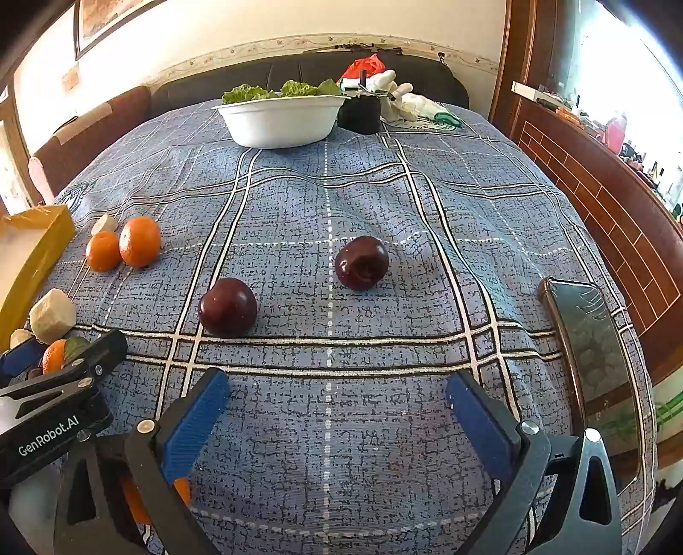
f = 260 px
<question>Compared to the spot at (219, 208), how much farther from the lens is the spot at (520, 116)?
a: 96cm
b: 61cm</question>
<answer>b: 61cm</answer>
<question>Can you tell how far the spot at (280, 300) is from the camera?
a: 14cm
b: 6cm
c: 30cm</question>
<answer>a: 14cm</answer>
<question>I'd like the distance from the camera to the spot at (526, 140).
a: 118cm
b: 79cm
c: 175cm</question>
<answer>b: 79cm</answer>
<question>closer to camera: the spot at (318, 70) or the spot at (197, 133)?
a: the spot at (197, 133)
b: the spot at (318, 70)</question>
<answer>a: the spot at (197, 133)</answer>
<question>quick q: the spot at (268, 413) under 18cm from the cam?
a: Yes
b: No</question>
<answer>a: Yes</answer>
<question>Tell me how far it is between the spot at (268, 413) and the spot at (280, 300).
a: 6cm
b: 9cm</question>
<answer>a: 6cm</answer>
